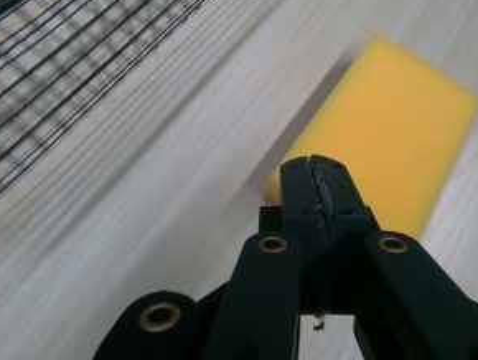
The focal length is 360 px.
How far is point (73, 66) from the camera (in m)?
0.194
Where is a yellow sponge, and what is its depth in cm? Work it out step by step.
Pixel: (388, 126)
Endpoints: (334, 94), (446, 174)
Span in the image = √((446 - 334)² + (174 - 94)²) = 138 px
Real span ≈ 6.8 cm
Distance = focal length × real span / span in the image = 360 × 6.8 / 138 = 17.7 cm
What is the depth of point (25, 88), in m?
0.185
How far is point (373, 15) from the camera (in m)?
0.242
